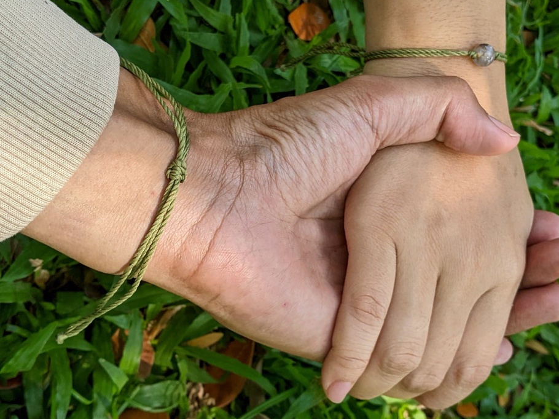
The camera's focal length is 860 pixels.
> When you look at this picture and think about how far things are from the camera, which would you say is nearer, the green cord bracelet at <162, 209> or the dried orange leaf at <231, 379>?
The green cord bracelet
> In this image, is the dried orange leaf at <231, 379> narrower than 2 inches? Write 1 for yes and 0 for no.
1
